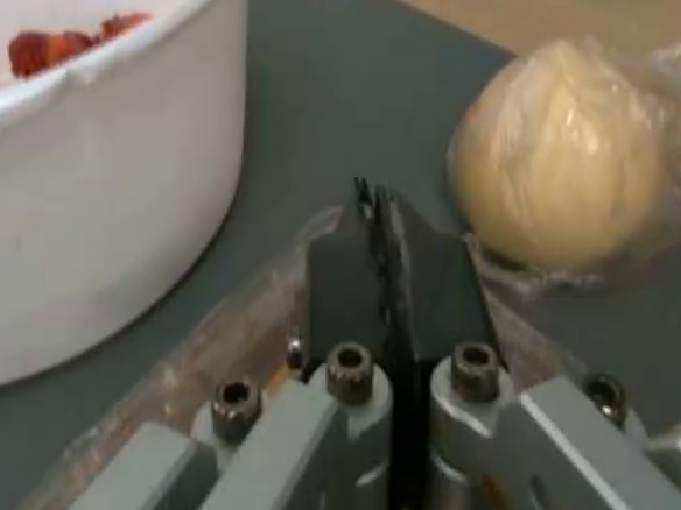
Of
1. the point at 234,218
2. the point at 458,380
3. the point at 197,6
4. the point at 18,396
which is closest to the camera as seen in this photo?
the point at 458,380

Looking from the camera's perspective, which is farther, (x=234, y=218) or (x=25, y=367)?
(x=234, y=218)

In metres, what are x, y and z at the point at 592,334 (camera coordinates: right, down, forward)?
(0.094, 0.022, 0.214)

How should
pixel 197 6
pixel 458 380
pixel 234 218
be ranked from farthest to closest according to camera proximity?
1. pixel 234 218
2. pixel 197 6
3. pixel 458 380

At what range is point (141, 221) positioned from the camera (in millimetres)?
191

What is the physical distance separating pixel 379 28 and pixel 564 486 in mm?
315

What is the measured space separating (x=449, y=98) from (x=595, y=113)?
0.113 meters

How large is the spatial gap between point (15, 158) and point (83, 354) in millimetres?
85

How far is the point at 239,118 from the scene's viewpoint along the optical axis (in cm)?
23.8

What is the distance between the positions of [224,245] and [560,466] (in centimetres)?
19.4

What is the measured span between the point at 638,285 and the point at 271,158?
0.169 m

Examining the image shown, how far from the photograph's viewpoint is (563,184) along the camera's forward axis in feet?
0.674

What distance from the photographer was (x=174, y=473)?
2.80 inches

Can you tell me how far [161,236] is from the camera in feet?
0.668

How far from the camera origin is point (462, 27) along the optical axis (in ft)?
1.183

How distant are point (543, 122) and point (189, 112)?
0.416 feet

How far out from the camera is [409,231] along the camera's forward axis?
121 mm

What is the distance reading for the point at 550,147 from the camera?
20.5 cm

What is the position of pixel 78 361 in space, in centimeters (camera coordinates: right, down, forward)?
(-10.0, 3.0, 21.3)

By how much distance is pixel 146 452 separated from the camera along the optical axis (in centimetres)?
7.4

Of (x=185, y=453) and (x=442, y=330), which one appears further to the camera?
(x=442, y=330)

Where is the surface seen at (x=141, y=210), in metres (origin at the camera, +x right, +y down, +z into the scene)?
(-0.067, -0.012, 0.188)

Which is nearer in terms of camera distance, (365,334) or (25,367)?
(365,334)
